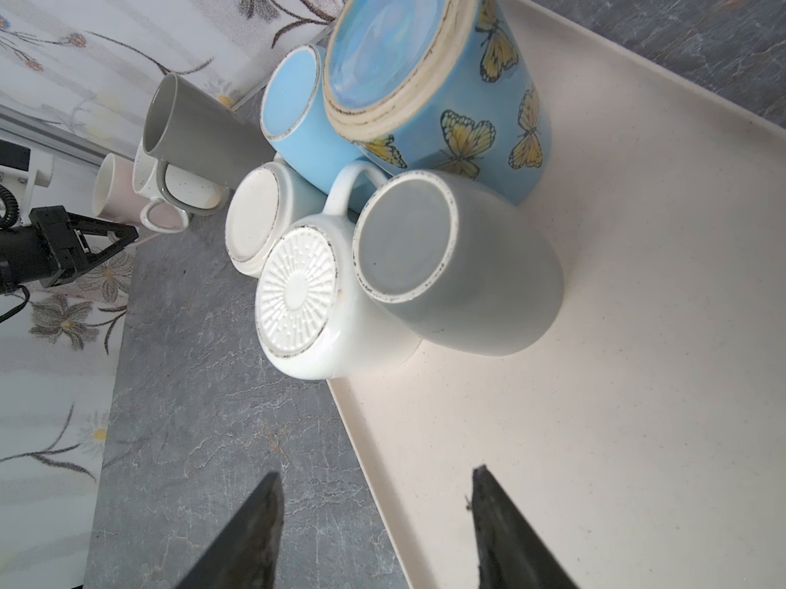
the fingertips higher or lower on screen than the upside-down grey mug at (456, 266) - lower
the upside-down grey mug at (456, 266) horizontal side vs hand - right
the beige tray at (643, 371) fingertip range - 15 centimeters
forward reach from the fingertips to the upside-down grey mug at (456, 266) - 5 centimeters
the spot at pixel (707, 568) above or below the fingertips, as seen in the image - below
